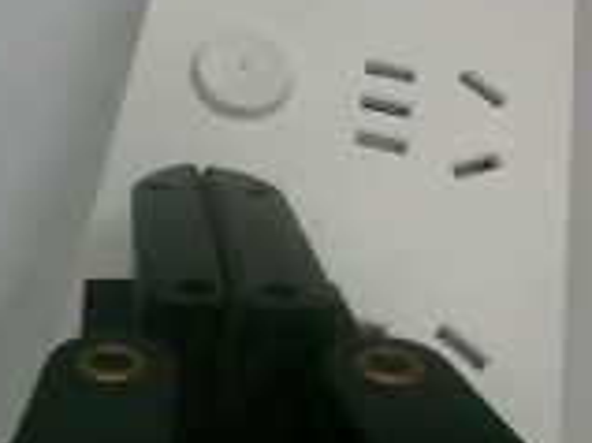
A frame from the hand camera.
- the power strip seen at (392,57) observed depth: 0.137m
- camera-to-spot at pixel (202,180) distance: 0.108m
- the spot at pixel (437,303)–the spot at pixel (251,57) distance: 0.049m
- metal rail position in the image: not visible
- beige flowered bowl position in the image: no beige flowered bowl visible
